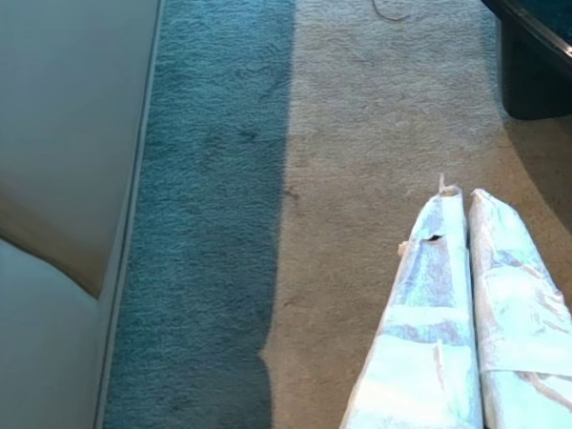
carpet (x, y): (385,99)
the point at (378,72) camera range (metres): 0.873
